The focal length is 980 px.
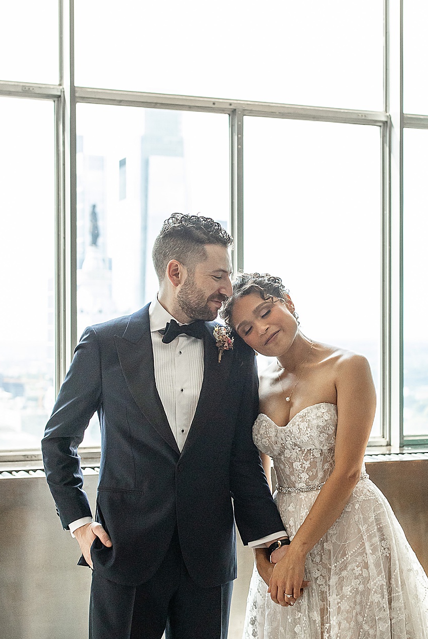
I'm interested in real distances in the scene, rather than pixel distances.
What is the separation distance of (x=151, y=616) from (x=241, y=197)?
2568mm

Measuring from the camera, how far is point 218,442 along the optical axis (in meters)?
2.51

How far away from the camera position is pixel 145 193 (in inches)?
178

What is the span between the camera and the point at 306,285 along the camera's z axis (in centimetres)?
480

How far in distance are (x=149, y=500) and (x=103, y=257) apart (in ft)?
7.10

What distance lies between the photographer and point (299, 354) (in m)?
2.62

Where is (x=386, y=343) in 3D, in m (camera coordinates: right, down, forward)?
(0.87, 0.12, 4.89)

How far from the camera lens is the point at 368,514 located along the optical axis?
2.48m

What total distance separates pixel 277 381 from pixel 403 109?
8.69 ft

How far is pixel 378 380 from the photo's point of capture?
4.85 metres

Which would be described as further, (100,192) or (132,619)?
(100,192)

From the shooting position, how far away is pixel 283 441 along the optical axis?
2534 millimetres

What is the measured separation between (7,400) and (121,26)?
1.75 m

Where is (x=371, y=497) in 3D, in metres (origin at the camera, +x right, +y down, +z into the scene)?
(0.41, 0.47, 2.52)

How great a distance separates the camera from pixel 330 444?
2.51m

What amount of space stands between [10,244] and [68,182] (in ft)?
1.22

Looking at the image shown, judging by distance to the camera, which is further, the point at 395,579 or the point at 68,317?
the point at 68,317

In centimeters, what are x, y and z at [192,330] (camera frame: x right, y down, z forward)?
(-6, 3, 258)

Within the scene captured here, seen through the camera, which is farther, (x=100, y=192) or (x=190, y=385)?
(x=100, y=192)

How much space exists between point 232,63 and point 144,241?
96cm

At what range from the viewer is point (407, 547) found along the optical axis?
2.52 meters
